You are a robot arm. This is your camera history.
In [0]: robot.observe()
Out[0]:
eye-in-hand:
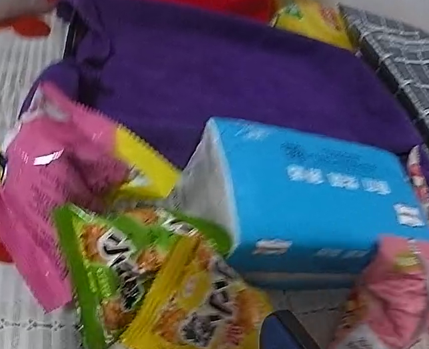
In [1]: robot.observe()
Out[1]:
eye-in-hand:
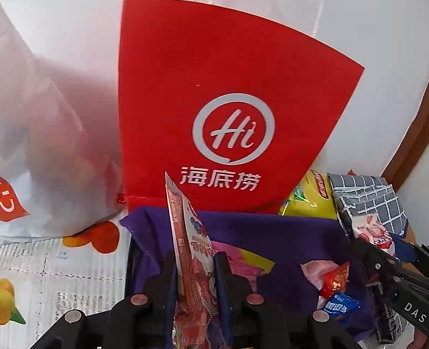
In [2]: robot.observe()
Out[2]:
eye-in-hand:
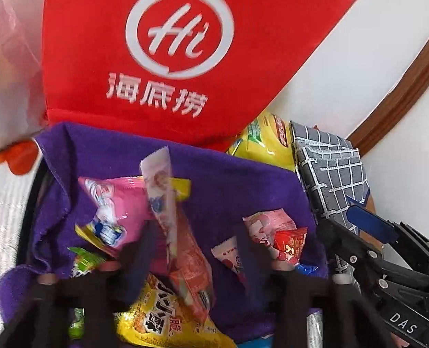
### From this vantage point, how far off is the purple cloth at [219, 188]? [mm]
266 mm

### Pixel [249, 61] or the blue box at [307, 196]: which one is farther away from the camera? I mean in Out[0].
pixel [249, 61]

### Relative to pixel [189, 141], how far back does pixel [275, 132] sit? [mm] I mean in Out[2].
93 mm

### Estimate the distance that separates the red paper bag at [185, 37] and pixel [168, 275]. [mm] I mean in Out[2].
178 mm

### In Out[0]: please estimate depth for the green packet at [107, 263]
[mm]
172 mm

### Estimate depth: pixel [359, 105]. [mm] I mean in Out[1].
364 mm

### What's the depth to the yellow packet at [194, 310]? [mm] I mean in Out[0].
168 mm

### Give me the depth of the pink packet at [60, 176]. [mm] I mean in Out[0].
173 mm

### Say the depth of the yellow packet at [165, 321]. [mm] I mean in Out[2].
117 mm

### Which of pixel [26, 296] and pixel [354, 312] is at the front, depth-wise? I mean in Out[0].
pixel [26, 296]

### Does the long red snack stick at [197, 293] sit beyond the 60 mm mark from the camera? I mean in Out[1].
yep

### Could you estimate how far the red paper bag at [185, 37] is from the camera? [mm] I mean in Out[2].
137 mm

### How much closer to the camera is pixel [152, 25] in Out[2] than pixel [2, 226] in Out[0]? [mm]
58 mm

